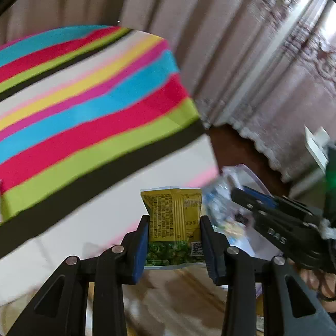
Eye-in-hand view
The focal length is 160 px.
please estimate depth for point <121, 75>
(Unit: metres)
I'd estimate 0.330 m.
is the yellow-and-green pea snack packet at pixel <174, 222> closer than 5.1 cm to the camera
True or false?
False
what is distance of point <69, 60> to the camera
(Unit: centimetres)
Looks like 32.0 cm.
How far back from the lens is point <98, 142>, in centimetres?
It's roughly 23.9 cm from the lens.
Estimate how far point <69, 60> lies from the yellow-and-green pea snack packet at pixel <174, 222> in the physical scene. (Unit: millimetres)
Straight line: 508 mm.
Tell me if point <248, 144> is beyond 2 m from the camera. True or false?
False
